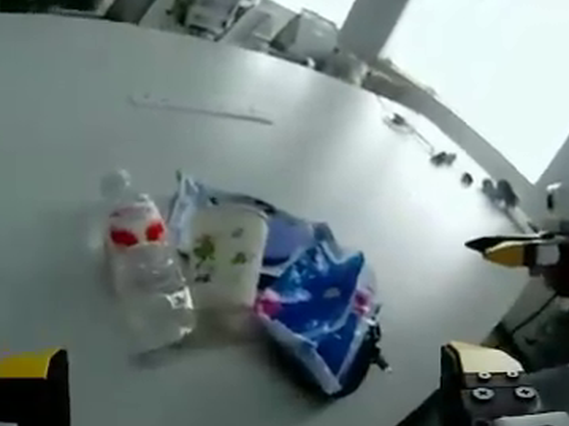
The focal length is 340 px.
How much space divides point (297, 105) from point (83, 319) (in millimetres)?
771

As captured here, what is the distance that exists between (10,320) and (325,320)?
10.29 inches

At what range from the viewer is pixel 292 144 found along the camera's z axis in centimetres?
64.4

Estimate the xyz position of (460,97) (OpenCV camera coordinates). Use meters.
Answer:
(1.409, -0.891, 2.286)

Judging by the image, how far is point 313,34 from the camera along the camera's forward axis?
2305mm

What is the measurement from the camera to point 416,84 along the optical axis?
2.497m

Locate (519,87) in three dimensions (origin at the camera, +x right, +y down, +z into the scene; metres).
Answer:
(1.751, -0.891, 1.902)

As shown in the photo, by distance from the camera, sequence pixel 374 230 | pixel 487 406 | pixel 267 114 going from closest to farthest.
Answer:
pixel 487 406 → pixel 374 230 → pixel 267 114

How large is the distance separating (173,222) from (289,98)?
2.144ft

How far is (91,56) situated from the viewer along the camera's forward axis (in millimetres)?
578

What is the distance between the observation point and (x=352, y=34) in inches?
116.30

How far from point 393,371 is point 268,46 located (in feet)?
9.103

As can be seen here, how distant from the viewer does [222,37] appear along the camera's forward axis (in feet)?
5.390

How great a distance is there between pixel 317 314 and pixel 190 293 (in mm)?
112

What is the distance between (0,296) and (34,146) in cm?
21.7

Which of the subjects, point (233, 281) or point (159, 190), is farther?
point (159, 190)

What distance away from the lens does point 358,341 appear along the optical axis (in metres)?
0.312

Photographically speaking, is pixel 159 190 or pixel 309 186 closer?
pixel 159 190

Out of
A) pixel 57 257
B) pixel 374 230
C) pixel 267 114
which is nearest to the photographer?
pixel 57 257

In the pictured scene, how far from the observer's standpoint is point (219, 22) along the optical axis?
294.0 centimetres

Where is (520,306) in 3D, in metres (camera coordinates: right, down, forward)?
(1.515, 0.581, 1.688)

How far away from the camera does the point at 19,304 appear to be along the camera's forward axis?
19.5 centimetres

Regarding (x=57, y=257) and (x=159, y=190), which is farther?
(x=159, y=190)
